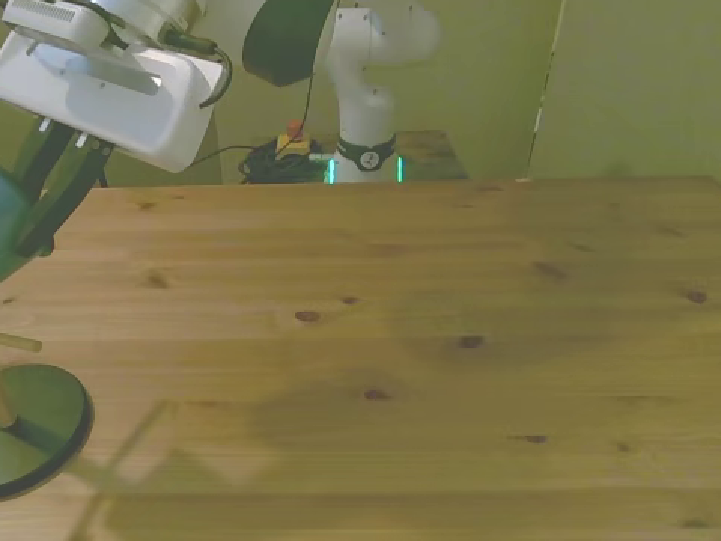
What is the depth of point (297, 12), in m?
0.49
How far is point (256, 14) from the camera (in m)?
0.49
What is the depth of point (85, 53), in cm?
44.1
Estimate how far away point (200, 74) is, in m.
0.40
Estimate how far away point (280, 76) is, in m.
0.53
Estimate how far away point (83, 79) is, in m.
0.43
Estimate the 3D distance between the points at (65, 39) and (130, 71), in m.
0.07
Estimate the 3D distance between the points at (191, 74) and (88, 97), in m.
0.08
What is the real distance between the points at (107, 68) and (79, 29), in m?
0.04
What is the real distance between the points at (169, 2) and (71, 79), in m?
0.09
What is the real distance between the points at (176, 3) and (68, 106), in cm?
10.8
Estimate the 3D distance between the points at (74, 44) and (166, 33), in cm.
7.7
